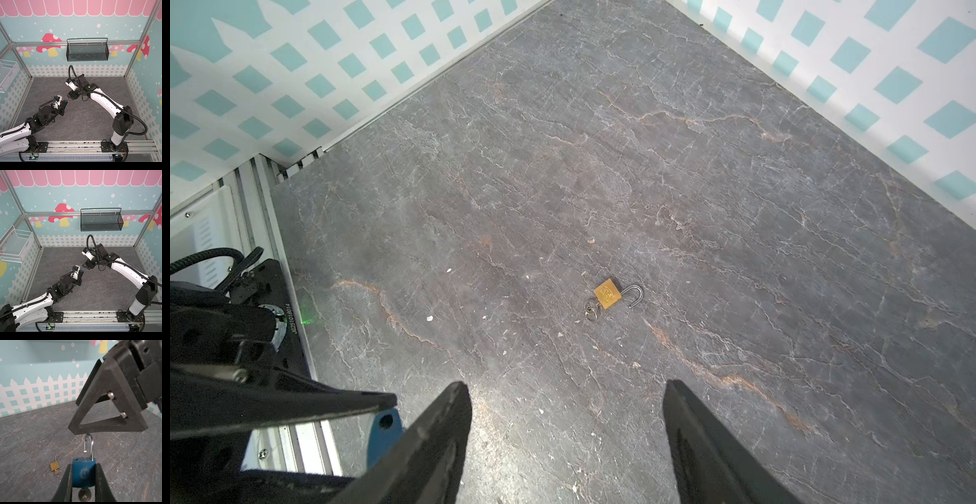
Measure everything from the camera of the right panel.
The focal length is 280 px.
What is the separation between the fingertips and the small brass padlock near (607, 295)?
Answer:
9 inches
